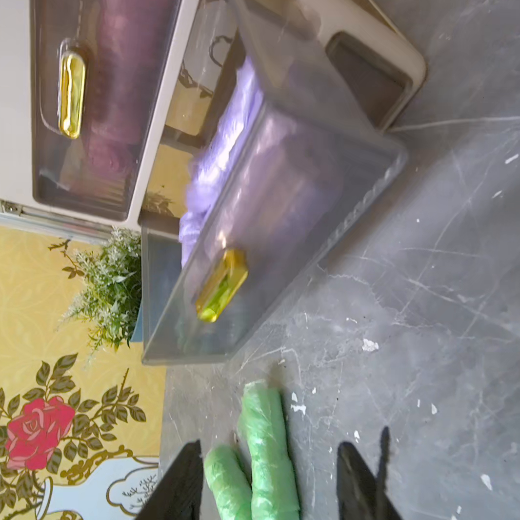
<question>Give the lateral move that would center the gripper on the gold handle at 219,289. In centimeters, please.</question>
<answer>Left 2.4cm</answer>
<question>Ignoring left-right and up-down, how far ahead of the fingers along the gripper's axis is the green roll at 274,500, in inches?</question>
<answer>Approximately 3.7in</answer>
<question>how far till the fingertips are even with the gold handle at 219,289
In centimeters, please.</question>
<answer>Approximately 9.5cm</answer>
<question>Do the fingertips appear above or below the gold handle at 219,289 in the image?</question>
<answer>Below</answer>
